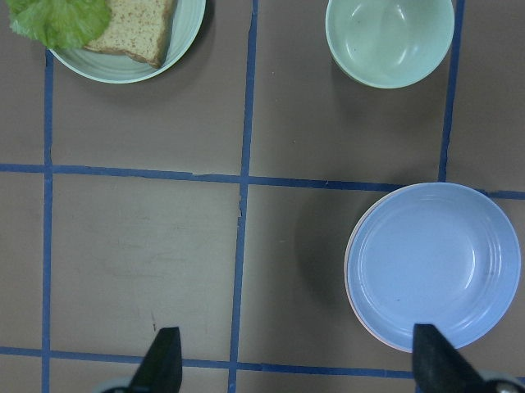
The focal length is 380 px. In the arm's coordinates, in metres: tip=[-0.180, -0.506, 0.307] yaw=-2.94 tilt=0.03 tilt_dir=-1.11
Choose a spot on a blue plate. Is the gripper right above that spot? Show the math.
Blue plate: pixel (432, 257)
Where the gripper would land: (276, 223)
Gap right in the image ~ 0.192 m
Gap up in the image ~ -0.043 m
Image right, in the arm's axes = (cos(yaw), sin(yaw)) = (cos(-2.94), sin(-2.94)) = (-0.980, -0.200)
Image up, in the arm's axes = (-sin(yaw), cos(yaw)) = (0.200, -0.980)
Move = gap right * image right + gap up * image up = 0.192 * (-0.980, -0.200) + (-0.043) * (0.200, -0.980) = (-0.197, 0.004) m
Goal = tip + move = (-0.180, -0.506) + (-0.197, 0.004) = (-0.377, -0.502) m
Distance to move = sqrt((-0.197)**2 + 0.004**2) = 0.197 m
Lined up (within 0.02 m)? 0.197 >= 0.02, so no
